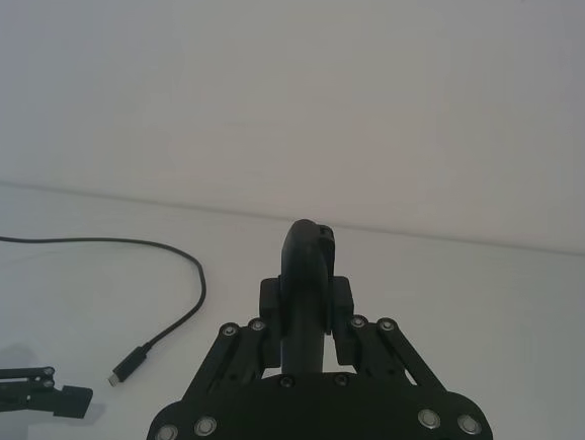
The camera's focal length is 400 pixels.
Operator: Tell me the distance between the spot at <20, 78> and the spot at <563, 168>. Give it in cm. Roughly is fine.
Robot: 76 cm.
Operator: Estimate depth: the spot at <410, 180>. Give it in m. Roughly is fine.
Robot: 0.52 m.
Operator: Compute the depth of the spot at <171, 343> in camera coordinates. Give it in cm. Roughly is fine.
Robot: 33 cm.
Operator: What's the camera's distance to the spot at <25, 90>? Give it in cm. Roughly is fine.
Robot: 61 cm.
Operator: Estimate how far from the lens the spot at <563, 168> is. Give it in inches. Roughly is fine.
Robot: 18 in.
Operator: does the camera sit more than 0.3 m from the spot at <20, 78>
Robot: Yes.
